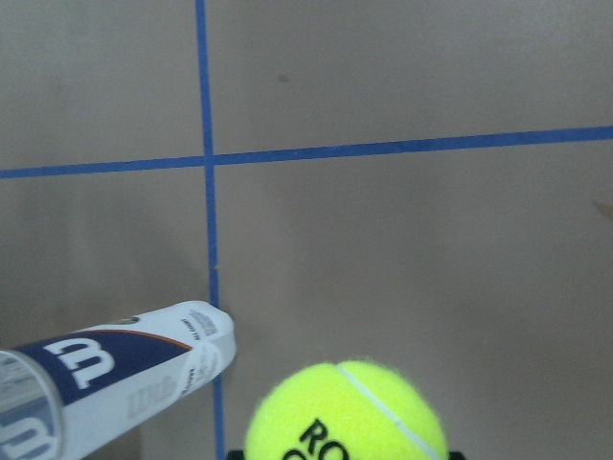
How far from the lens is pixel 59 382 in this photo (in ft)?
0.79

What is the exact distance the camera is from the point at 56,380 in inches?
9.44

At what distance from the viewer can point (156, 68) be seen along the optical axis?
17.44 inches

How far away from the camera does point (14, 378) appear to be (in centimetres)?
23.1

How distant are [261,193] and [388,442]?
312 mm

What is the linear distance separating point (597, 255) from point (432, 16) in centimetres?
23.0

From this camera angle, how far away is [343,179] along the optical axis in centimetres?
39.0

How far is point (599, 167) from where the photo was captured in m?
0.33

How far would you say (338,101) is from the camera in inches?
15.34

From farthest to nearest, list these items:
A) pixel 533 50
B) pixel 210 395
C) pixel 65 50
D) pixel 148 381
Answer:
1. pixel 65 50
2. pixel 210 395
3. pixel 533 50
4. pixel 148 381

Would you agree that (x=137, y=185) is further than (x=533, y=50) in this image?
Yes

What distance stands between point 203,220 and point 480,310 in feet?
0.86

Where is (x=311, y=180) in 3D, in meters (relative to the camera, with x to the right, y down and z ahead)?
(0.005, -0.043, 0.399)

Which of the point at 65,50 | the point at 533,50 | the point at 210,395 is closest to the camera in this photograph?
the point at 533,50

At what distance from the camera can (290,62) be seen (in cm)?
40.2

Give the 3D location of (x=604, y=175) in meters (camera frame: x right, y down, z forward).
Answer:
(0.225, -0.040, 0.332)

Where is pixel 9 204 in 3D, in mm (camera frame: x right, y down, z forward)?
(-342, -27, 506)

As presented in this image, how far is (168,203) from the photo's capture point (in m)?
0.44

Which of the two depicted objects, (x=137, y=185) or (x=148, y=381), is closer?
(x=148, y=381)

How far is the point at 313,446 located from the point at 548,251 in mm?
294

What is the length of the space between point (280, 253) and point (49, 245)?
0.896ft

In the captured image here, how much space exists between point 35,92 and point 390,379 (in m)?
0.52

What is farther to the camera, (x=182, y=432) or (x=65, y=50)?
(x=65, y=50)
